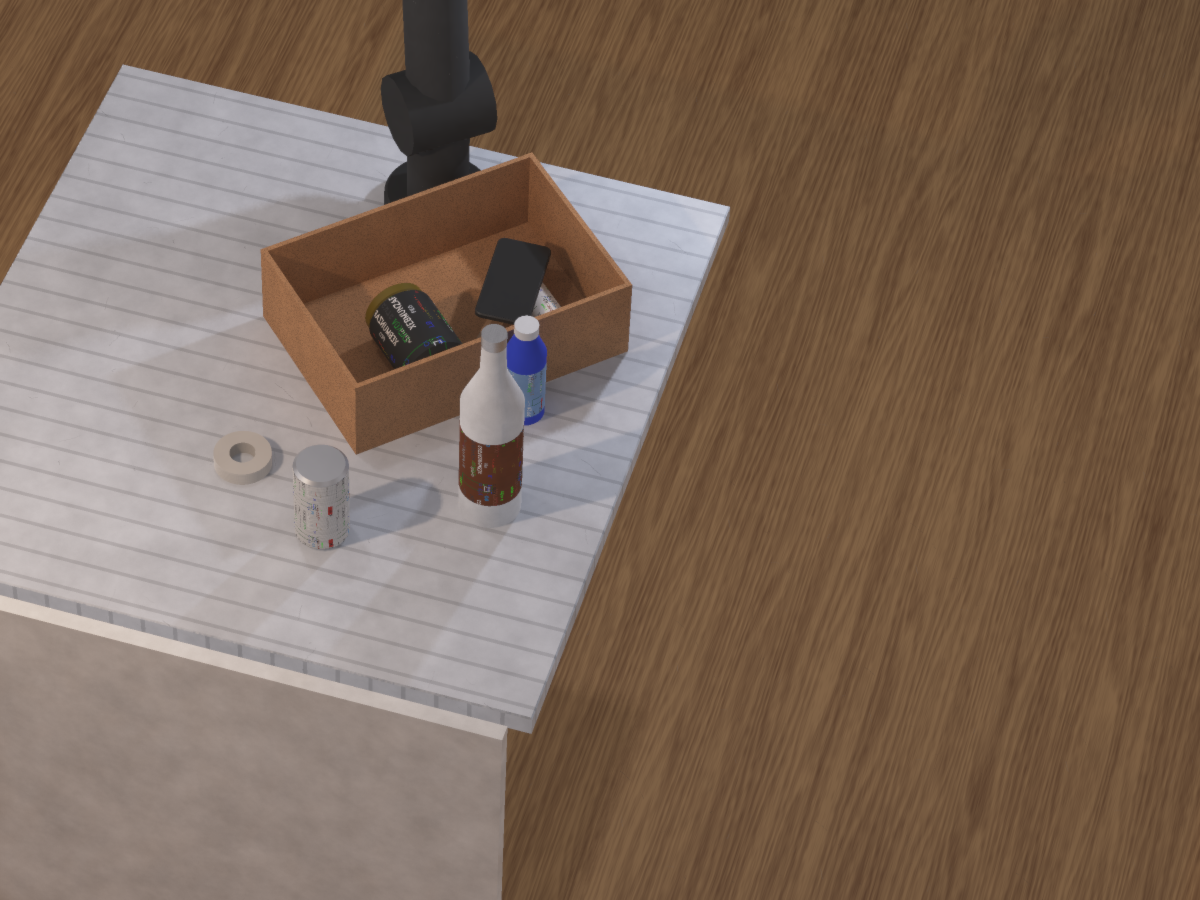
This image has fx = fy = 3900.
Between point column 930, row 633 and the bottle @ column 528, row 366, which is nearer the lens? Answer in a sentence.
Of the bottle @ column 528, row 366 and point column 930, row 633, the camera is closer to the bottle @ column 528, row 366.
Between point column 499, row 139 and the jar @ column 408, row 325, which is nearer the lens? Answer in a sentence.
Of the jar @ column 408, row 325 and point column 499, row 139, the camera is closer to the jar @ column 408, row 325.
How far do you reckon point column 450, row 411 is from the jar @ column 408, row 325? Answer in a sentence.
The segment joining point column 450, row 411 and the jar @ column 408, row 325 has a length of 0.12 metres.
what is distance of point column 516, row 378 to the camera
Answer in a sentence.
The z-distance from the camera to point column 516, row 378 is 4.73 metres.
